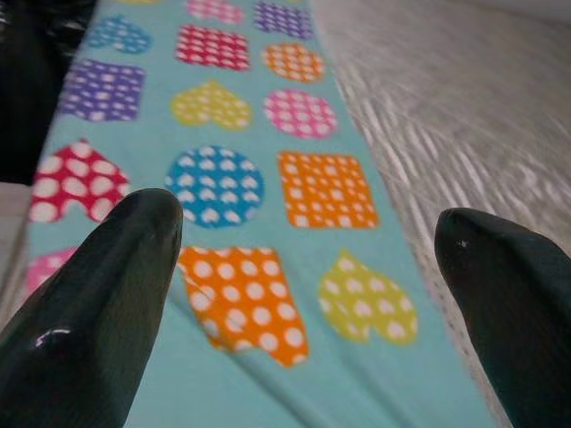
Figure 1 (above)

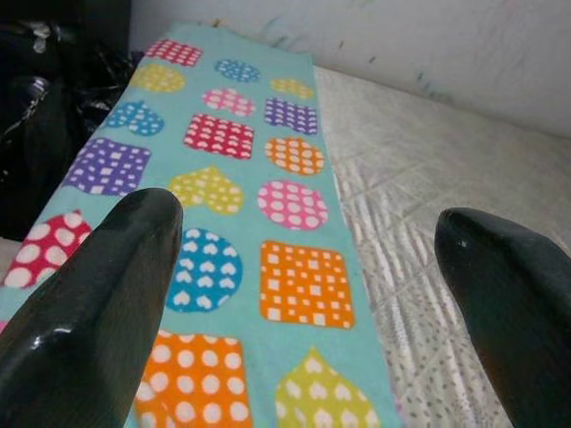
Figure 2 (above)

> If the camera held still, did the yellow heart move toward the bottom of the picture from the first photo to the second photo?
no
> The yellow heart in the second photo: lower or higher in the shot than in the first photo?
higher
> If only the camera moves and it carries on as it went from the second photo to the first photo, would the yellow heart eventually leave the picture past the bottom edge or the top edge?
the bottom edge
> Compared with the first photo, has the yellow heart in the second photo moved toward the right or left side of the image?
left
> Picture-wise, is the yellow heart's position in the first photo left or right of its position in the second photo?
right
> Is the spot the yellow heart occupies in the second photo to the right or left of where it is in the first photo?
left
